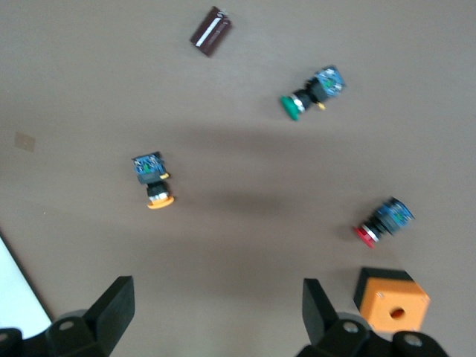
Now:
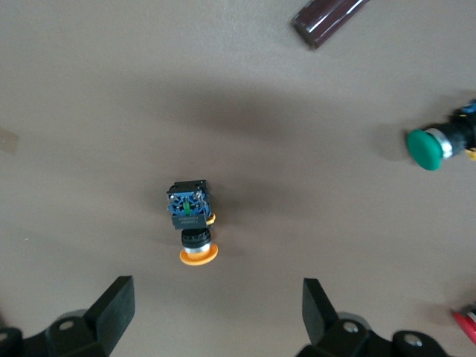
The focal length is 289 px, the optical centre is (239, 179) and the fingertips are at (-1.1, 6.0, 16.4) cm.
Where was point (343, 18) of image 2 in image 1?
[218, 36]
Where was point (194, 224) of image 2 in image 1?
[152, 178]
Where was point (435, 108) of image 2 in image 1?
[294, 81]
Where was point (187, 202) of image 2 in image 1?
[145, 164]
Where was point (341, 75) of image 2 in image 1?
[230, 69]
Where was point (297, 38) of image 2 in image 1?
[197, 51]
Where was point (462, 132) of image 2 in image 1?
[306, 93]
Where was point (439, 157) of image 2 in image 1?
[297, 110]
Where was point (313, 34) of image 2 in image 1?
[201, 47]
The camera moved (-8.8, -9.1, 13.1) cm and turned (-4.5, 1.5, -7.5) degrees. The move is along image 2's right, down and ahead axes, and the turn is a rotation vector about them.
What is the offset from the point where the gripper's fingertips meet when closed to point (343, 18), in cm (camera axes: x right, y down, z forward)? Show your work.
Match in image 1: (218, 36)
Lens distortion: small
Corrected for the turn = (218, 36) rotated by (4.5, -1.5, 7.5) degrees = (231, 4)
Disparity in x = 231 - 343 = -112 px
Pixels from centre = 231 - 239 = -8 px
Depth = (focal length · move right - pixels from centre · move ahead) / disparity = (289 · (-8.8) - (-8) · 13.1) / (-112) = (-2543.2 - (-104.8)) / (-112) = -2438.4 / (-112) = 21.8 cm
Right of the camera ≈ 8.0 cm
Down from the camera ≈ -12.3 cm
Offset = (right, down, depth) - fingertips = (8.0, -12.3, 21.8) - (-1.1, 6.0, 16.4) = (9.1, -18.3, 5.4) cm
Between the fingers? no
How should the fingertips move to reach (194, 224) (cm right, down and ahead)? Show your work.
Match in image 1: (152, 178)
Lens distortion: small
Corrected for the turn = (152, 178) rotated by (4.5, -1.5, 7.5) degrees = (146, 143)
Disparity in y = 143 - 224 = -81 px
Pixels from centre = 143 - 179 = -36 px
Depth = (focal length · move down - pixels from centre · move ahead) / disparity = (289 · (-9.1) - (-36) · 13.1) / (-81) = (-2629.9 - (-471.6)) / (-81) = -2158.3 / (-81) = 26.6 cm
Right of the camera = (x - centre x) · depth / focal length = (194 - 239) · 26.6 / 289 = -4.1 cm
Down from the camera = (y - centre y) · depth / focal length = (224 - 179) · 26.6 / 289 = 4.1 cm
Offset = (right, down, depth) - fingertips = (-4.1, 4.1, 26.6) - (-1.1, 6.0, 16.4) = (-3.0, -1.9, 10.2) cm
Between the fingers? no
